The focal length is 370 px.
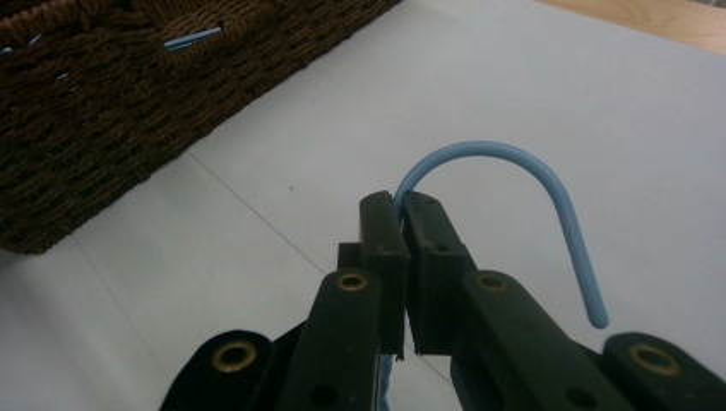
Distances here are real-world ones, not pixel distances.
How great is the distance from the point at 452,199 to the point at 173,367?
178mm

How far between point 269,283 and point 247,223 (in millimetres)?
45

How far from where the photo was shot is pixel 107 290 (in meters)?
0.22

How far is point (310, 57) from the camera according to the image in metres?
0.31

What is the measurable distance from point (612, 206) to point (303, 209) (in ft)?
0.59

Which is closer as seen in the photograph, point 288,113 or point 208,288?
point 208,288

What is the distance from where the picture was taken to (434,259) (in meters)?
0.07

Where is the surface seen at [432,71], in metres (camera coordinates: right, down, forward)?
(0.055, -0.104, 0.290)

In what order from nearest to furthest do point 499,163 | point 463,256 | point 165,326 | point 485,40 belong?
point 463,256 < point 165,326 < point 499,163 < point 485,40

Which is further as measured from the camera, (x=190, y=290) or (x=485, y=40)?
(x=485, y=40)

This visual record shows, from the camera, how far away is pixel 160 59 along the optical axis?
0.731 ft

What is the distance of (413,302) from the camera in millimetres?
78

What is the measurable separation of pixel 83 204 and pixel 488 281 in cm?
26.6

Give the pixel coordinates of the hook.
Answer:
[514,158]

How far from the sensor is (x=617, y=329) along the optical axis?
174 millimetres

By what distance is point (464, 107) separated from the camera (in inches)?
10.43

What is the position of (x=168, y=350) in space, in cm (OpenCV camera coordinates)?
(-10.2, 7.7, 19.5)

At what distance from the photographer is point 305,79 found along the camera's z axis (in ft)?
0.99
